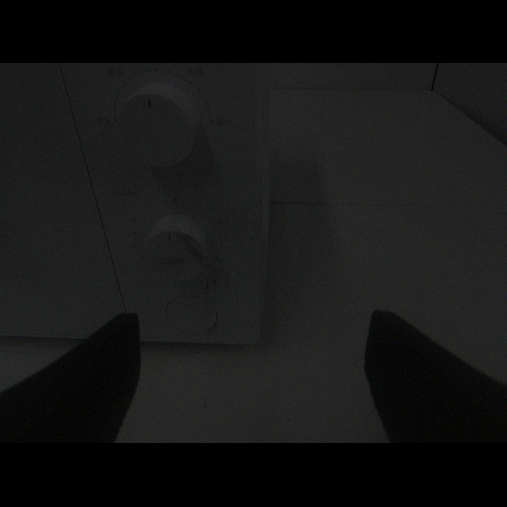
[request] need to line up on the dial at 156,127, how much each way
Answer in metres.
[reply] left by 0.044; up by 0.054
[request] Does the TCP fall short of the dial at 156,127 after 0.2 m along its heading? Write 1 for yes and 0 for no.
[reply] 0
